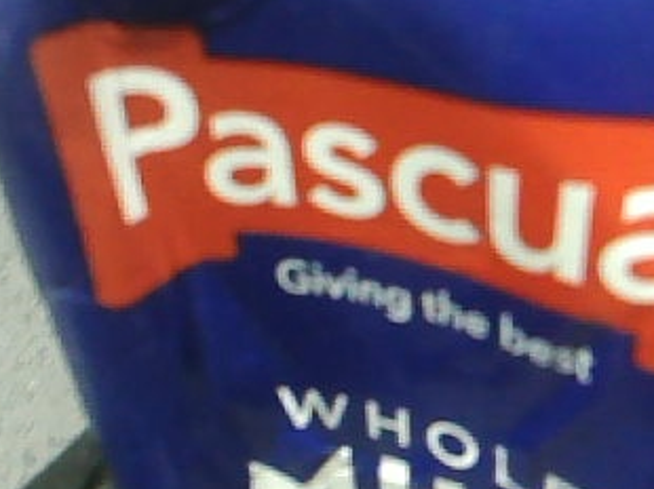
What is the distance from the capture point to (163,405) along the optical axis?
78mm

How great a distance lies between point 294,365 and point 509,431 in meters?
0.016

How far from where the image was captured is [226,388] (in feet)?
0.261

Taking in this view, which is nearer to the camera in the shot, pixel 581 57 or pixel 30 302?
pixel 581 57

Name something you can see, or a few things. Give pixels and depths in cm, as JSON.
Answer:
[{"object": "milk carton", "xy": [427, 304], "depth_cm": 6.9}]

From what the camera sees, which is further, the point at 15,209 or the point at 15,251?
the point at 15,251

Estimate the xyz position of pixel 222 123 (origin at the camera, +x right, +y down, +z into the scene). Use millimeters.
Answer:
(-6, -8, 65)

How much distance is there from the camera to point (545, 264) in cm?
6.3

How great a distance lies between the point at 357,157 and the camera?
0.208 ft

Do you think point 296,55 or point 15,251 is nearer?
point 296,55

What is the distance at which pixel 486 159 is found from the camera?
60 mm

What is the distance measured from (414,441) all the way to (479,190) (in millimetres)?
25

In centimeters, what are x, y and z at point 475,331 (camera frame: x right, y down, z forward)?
(1.0, 0.6, 6.9)

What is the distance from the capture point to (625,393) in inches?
2.64

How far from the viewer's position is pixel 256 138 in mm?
65

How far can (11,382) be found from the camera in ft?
1.117
